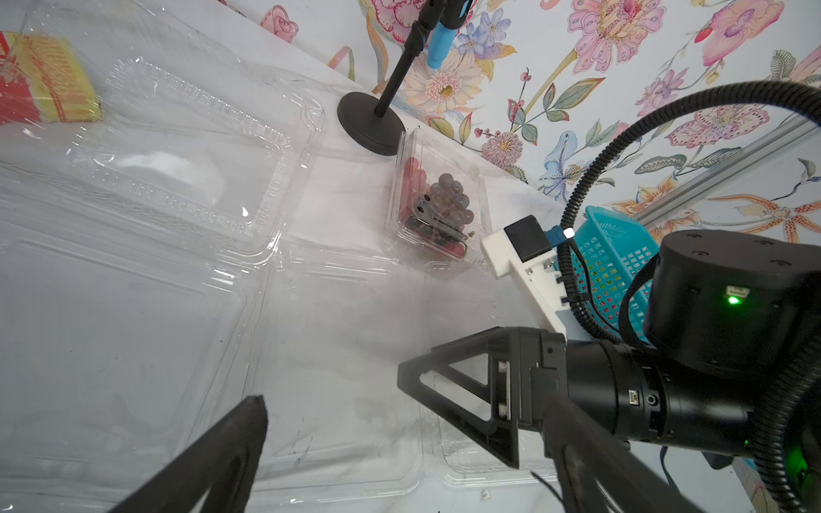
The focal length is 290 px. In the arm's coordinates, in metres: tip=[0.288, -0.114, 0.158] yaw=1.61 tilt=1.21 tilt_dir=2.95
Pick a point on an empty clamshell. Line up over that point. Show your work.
Empty clamshell: at (338, 347)
Going straight down, the gripper lands at: (295, 454)
Error right in the picture ≈ 0.019 m
Error up in the picture ≈ 0.072 m
Picture right, in the arm's axes = (cos(yaw), sin(yaw)) = (cos(1.61), sin(1.61)) = (-0.039, 0.999)
Picture up, in the arm's axes = (-sin(yaw), cos(yaw)) = (-0.999, -0.039)
Move = error right * picture right + error up * picture up = 0.019 * (-0.039, 0.999) + 0.072 * (-0.999, -0.039) = (-0.073, 0.016) m
New position = tip + move = (0.288, -0.114) + (-0.073, 0.016) = (0.215, -0.098) m
Length of the move = sqrt((-0.073)^2 + 0.016^2) = 0.075 m
Lined up to begin with (within 0.02 m)? 0.075 >= 0.02, so no
